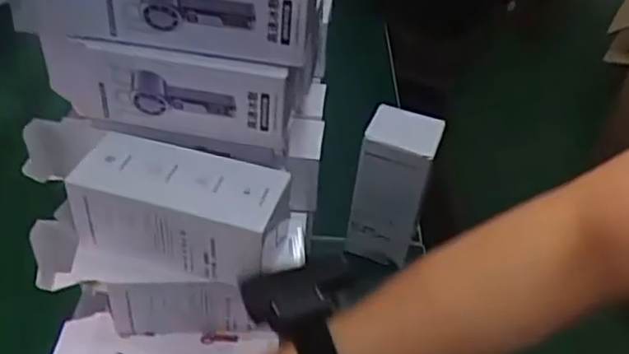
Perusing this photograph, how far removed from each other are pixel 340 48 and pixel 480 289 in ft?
2.687

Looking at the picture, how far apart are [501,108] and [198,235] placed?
53.30 inches

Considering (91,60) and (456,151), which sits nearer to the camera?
(91,60)

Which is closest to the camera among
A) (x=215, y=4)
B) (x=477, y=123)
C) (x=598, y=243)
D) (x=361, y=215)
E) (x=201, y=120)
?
(x=598, y=243)

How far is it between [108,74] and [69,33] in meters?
0.040

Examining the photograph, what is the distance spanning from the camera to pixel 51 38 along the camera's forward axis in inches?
19.80

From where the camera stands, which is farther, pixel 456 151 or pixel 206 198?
pixel 456 151

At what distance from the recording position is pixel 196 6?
1.542 ft

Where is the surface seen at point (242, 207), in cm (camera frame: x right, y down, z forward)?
(-5.3, 2.3, 48.5)

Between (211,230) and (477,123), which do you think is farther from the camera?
(477,123)

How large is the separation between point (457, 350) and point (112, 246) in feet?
0.954

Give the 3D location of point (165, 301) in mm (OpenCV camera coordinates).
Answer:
(-123, 103, 538)

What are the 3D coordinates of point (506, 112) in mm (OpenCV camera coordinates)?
(510, -171, 1734)

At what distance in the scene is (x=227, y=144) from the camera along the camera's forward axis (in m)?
0.538

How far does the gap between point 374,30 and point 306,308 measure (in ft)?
2.704

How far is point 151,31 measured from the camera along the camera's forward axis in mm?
482

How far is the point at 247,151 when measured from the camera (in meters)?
0.538

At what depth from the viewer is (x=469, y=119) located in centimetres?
168.4

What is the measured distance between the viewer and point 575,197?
379 millimetres

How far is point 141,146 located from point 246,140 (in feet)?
0.276

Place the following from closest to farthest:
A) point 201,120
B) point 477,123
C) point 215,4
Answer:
point 215,4 < point 201,120 < point 477,123

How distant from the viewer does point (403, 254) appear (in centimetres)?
72.0

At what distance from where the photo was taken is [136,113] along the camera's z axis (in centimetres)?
52.3
